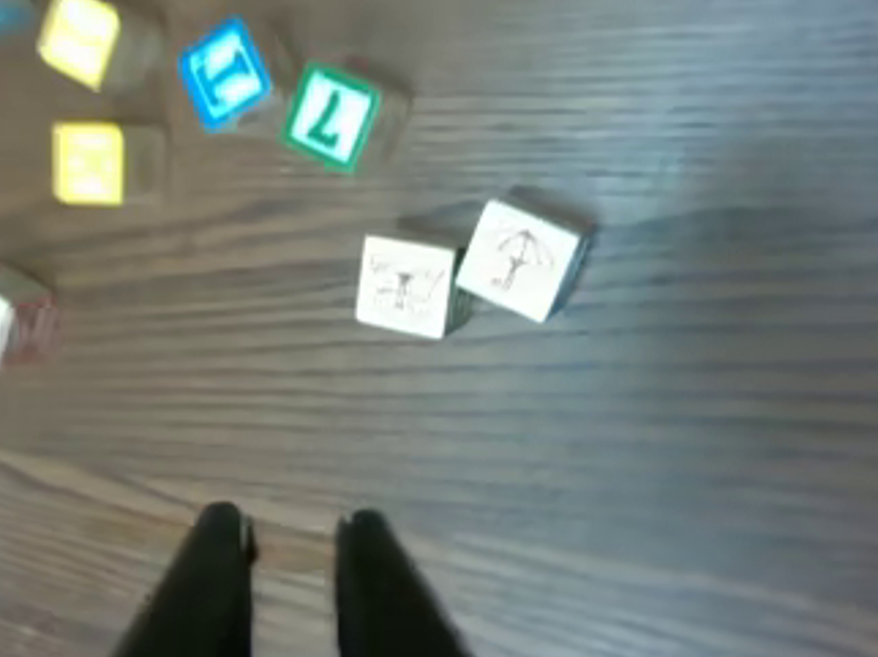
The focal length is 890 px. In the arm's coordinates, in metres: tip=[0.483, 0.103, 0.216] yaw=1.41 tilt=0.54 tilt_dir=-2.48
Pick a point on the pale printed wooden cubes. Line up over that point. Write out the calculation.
Pale printed wooden cubes: pixel (524, 260)
Going straight down, the gripper lands at: (584, 292)
Gap right in the image ≈ -0.015 m
Gap up in the image ≈ 0.013 m
Image right, in the arm's axes = (cos(yaw), sin(yaw)) = (cos(1.41), sin(1.41)) = (0.160, 0.987)
Image up, in the arm's axes = (-sin(yaw), cos(yaw)) = (-0.987, 0.160)
Move = gap right × image right + gap up × image up = -0.015 × (0.160, 0.987) + 0.013 × (-0.987, 0.160) = (-0.015, -0.013) m
New position = tip + move = (0.483, 0.103) + (-0.015, -0.013) = (0.468, 0.090) m
Distance to move = √((-0.015)² + (-0.013)²) = 0.01985 m
Lined up before moving (within 0.02 m)? 0.01985 < 0.02, so yes
